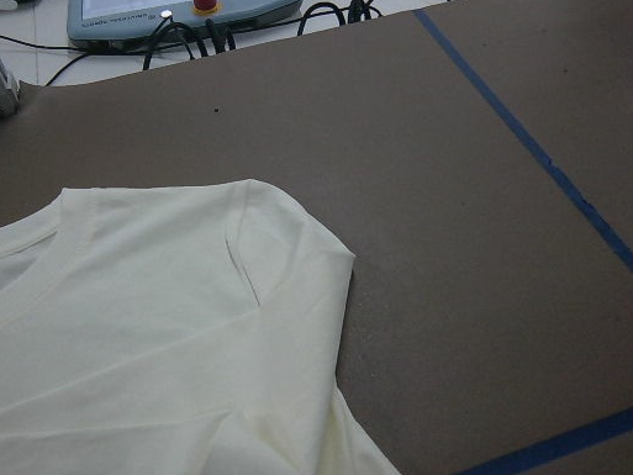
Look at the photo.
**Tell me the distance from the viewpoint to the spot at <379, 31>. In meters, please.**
0.534 meters.

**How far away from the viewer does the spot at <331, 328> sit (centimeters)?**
32.5 centimeters.

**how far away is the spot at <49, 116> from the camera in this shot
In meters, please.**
0.466 meters.

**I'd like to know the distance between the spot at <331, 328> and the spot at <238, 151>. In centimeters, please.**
17.6 centimeters.

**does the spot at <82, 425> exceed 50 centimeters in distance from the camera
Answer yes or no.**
No.

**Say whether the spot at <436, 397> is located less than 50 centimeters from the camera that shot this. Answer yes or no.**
Yes.

